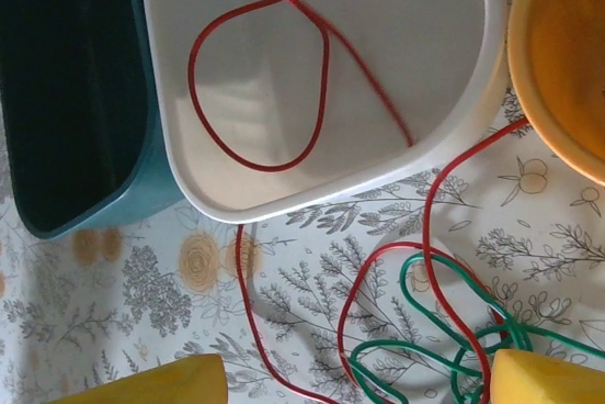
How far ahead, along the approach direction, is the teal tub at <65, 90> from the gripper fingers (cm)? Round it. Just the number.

28

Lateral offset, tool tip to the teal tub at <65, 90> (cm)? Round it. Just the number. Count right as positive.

-23

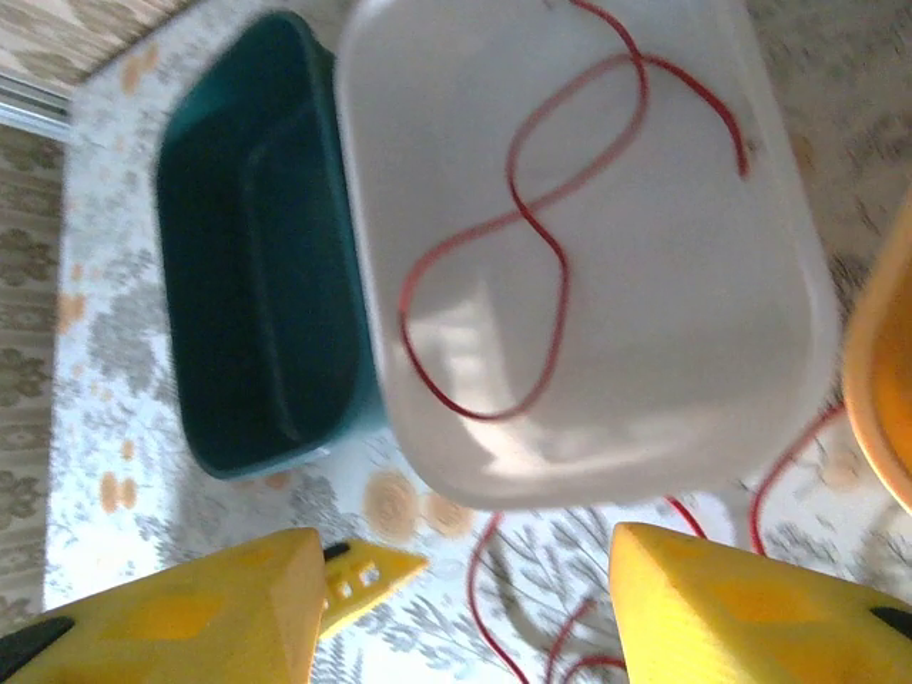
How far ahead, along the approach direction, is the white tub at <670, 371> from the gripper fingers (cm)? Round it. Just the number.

13

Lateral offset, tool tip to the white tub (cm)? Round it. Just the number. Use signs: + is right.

+9

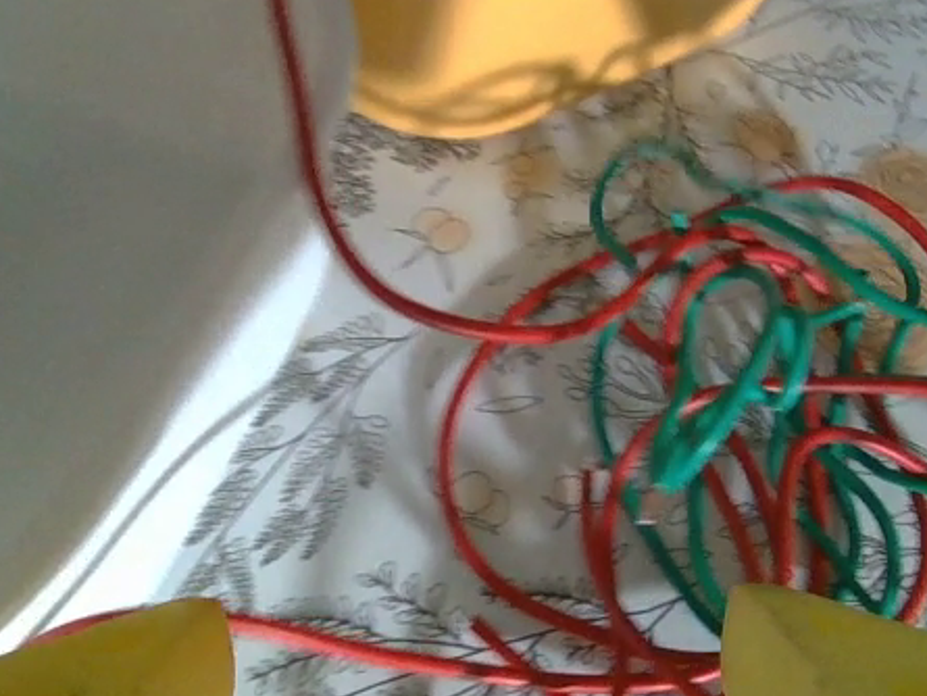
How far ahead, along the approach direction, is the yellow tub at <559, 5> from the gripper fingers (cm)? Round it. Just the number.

11

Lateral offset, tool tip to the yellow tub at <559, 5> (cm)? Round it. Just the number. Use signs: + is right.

+2

